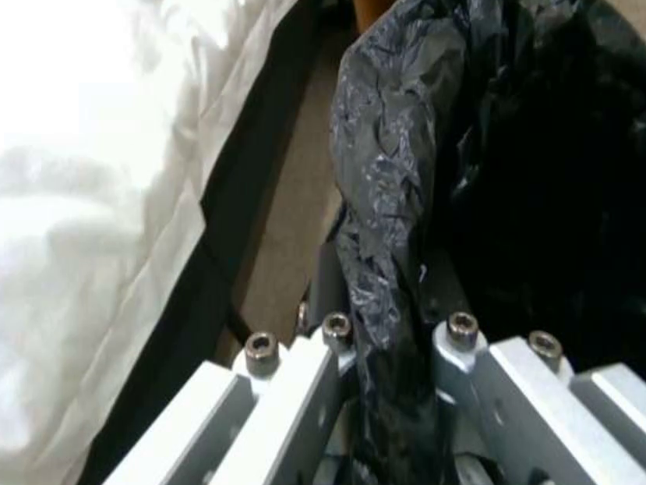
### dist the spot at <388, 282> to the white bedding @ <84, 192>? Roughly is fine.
26 cm

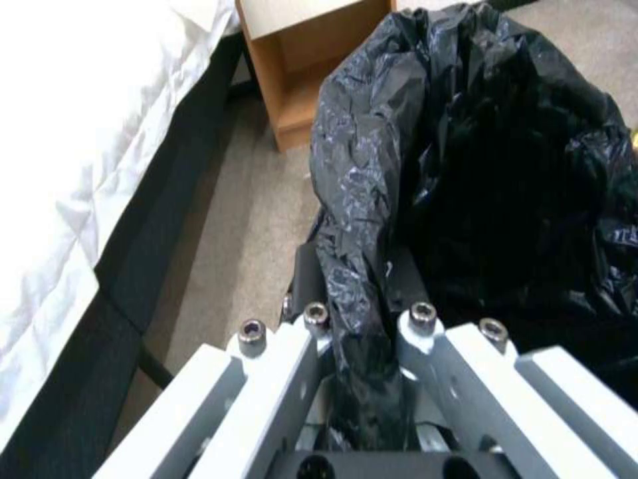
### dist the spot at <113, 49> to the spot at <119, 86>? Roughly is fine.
4 cm

